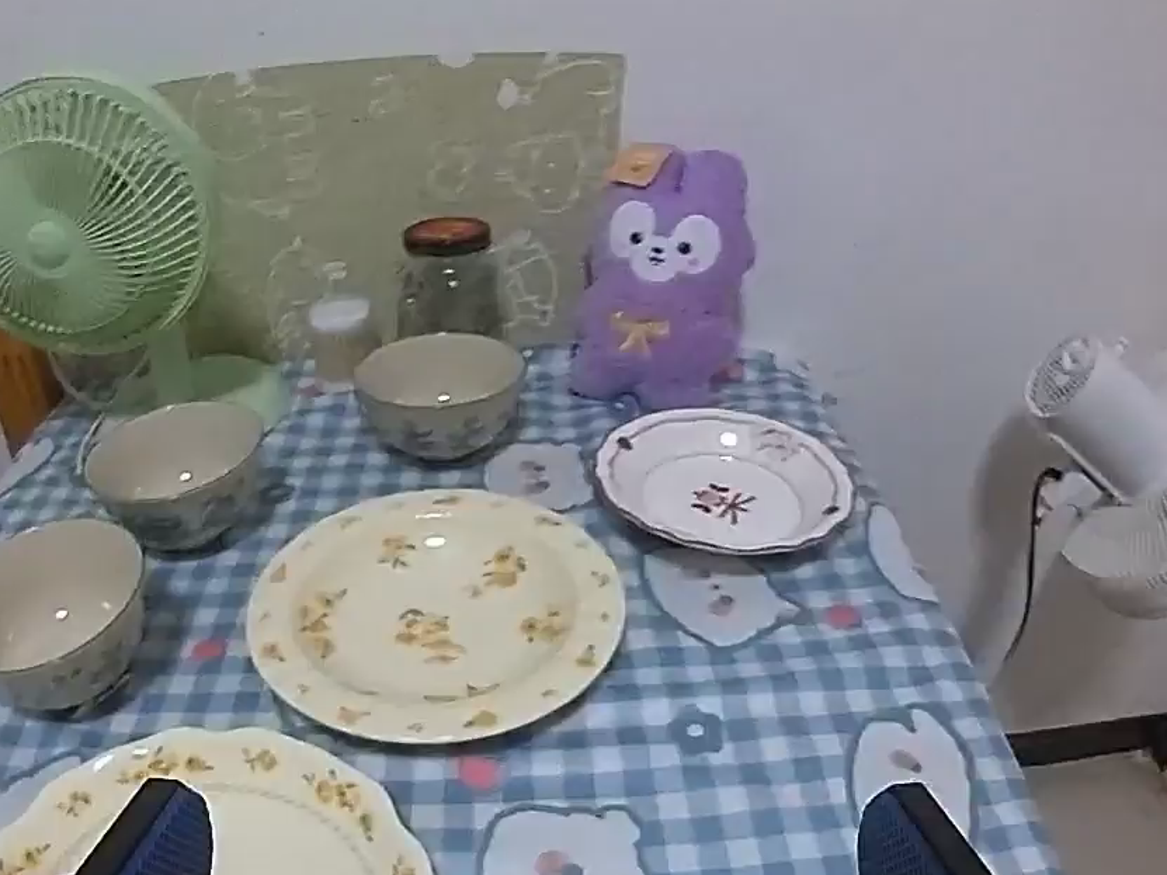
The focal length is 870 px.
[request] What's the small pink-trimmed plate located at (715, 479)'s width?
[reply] 176 mm
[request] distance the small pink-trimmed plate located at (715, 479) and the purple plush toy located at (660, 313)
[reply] 146 mm
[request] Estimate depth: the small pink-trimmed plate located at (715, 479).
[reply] 610 mm
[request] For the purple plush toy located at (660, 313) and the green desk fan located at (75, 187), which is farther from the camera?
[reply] the purple plush toy
